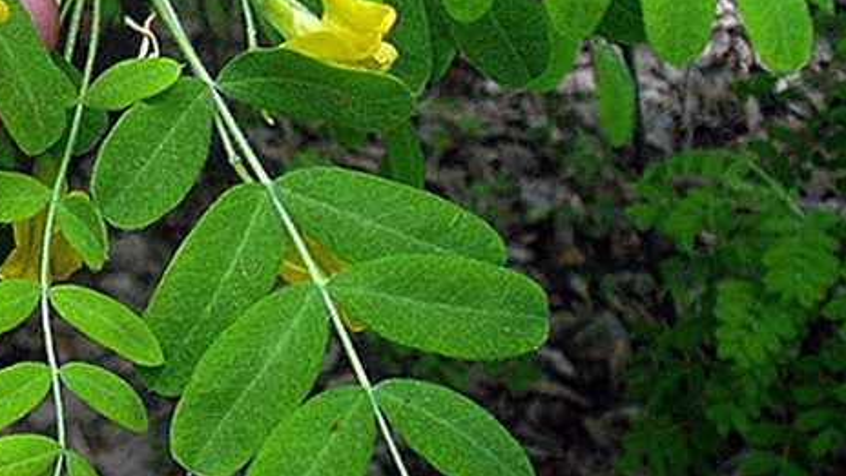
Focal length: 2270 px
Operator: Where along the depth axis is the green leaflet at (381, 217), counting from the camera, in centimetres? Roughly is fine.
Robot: 29 cm from the camera.
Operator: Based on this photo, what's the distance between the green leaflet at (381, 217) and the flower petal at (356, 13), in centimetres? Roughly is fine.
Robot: It comes to 3 cm.
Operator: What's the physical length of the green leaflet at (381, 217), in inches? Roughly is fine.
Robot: Approximately 1 in.
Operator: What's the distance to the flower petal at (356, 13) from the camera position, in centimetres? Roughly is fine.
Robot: That's 28 cm.
